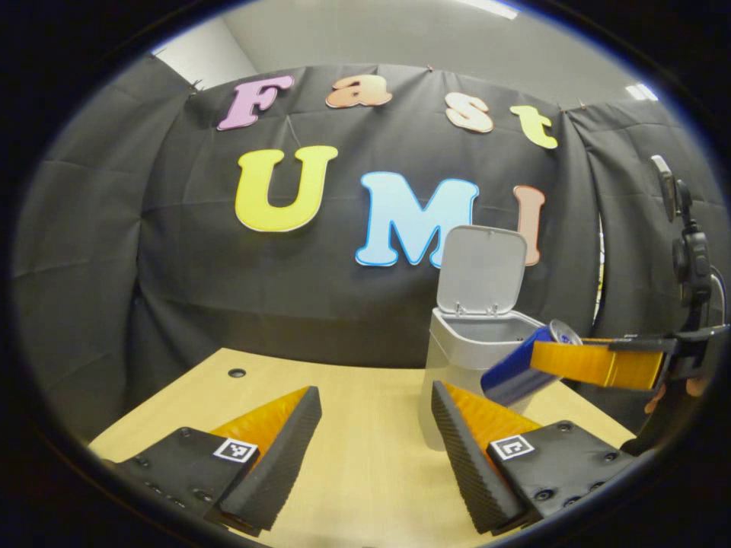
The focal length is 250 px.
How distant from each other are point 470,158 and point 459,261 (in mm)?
506

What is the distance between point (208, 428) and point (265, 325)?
0.476m

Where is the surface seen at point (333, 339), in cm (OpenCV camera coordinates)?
(-10.6, 24.9, 78.1)

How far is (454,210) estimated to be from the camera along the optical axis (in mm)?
724

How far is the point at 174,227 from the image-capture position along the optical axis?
74.3 centimetres

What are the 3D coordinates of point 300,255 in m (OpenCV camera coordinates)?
(-0.206, -0.068, 0.749)

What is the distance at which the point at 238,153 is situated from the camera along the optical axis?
28.38 inches

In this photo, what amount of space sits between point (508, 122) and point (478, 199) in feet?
1.563

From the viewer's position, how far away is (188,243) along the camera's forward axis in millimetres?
751

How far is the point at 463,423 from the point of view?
88 millimetres

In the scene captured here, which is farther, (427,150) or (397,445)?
(427,150)

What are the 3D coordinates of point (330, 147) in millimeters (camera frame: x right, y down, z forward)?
(-120, -491, 721)

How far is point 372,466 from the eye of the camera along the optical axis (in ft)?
1.054

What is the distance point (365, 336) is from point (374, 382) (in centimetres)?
17.4

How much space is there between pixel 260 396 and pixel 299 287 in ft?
1.313

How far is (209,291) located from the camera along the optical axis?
0.771 m

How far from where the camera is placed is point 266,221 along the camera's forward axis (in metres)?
0.736

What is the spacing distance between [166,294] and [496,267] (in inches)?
46.48

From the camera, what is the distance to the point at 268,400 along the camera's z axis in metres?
0.517

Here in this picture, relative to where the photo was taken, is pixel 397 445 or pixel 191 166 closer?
pixel 397 445
